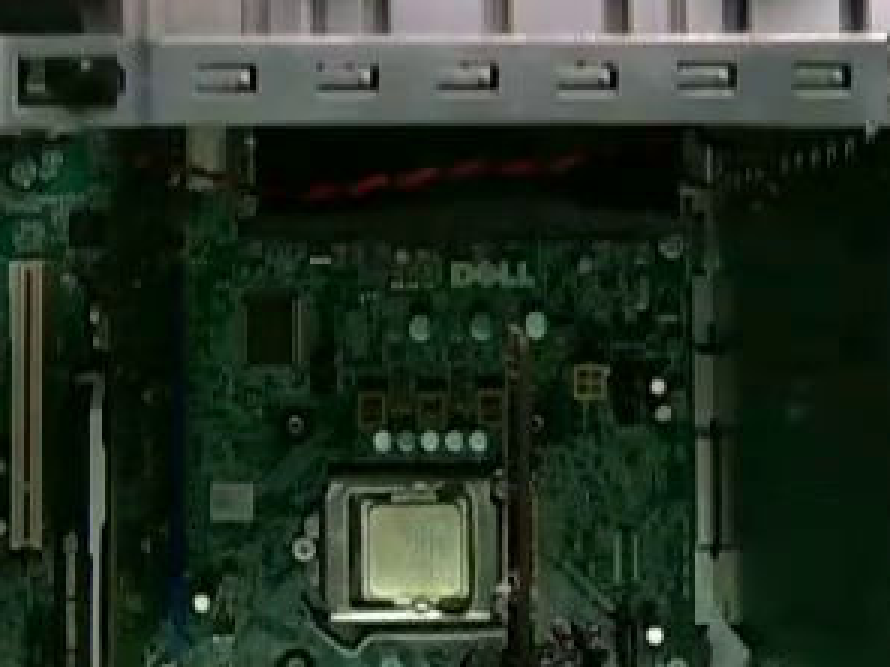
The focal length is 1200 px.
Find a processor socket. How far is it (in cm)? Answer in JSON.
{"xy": [410, 560], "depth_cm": 36.6}
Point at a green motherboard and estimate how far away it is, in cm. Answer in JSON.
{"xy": [208, 434], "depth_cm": 37.1}
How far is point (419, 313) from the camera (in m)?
0.37
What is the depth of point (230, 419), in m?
0.37
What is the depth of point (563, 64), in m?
0.22
